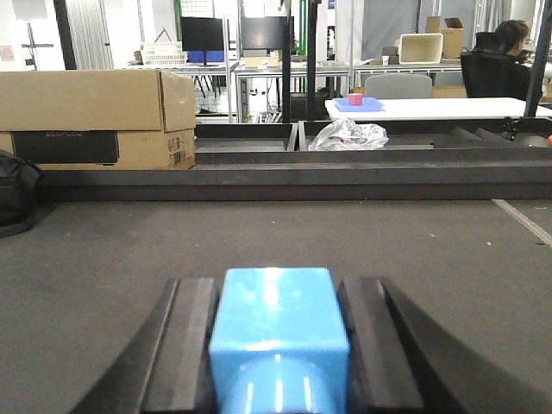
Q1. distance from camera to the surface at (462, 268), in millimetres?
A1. 679 millimetres

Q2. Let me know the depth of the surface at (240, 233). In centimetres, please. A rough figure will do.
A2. 82 centimetres

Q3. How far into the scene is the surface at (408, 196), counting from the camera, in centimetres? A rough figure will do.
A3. 93 centimetres

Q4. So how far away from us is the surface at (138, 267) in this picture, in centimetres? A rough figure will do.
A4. 71 centimetres

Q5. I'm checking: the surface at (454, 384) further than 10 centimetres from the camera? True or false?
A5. False

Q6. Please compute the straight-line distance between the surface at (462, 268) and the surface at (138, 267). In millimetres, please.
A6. 523 millimetres

